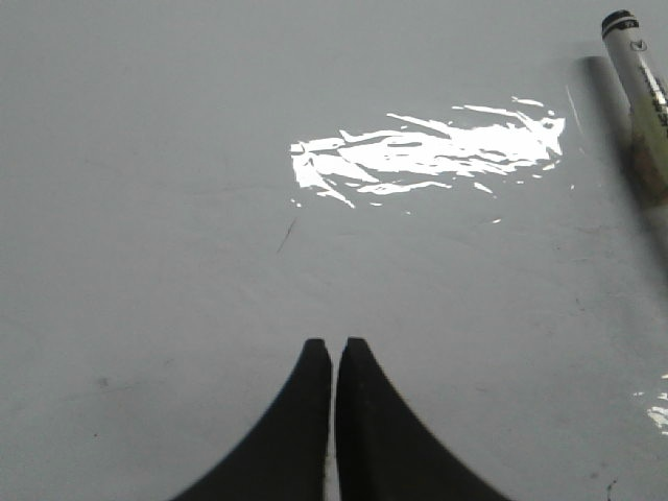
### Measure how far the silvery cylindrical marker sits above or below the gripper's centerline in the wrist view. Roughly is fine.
The silvery cylindrical marker is 7cm up.

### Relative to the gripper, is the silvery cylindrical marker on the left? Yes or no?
no

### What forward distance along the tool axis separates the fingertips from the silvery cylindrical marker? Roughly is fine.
Around 14cm to go.

